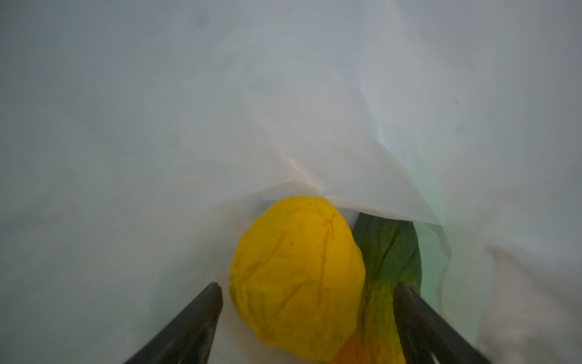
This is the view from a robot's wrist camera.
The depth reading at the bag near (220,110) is 17.7 cm.
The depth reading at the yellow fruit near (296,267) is 9.7 cm.
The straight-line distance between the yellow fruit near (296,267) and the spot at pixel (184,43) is 21.5 cm.
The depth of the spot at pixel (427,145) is 24.7 cm.
